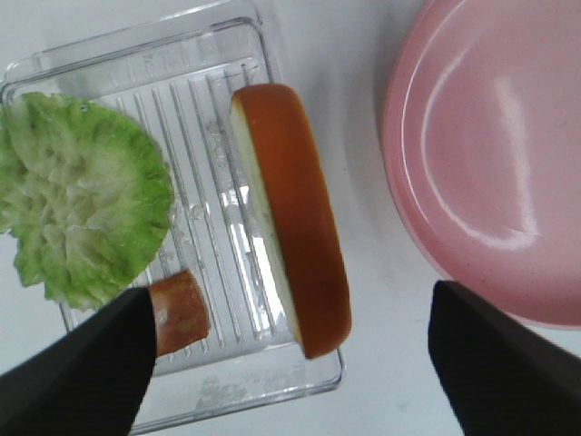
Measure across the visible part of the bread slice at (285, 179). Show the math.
Real size: about 8.4 cm
Endpoints: (259, 85), (334, 348)
Apparent size = sqrt((334 - 259)^2 + (348 - 85)^2) = 273 px
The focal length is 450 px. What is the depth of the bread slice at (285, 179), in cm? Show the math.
Distance = focal length * real size / apparent size = 450 * 8.4 / 273 = 13.8 cm
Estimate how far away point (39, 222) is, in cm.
21.6
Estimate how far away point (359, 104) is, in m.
0.262
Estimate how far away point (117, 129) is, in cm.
26.0
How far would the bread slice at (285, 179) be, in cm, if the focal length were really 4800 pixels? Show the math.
Distance = focal length * real size / apparent size = 4800 * 8.4 / 273 = 147.7 cm
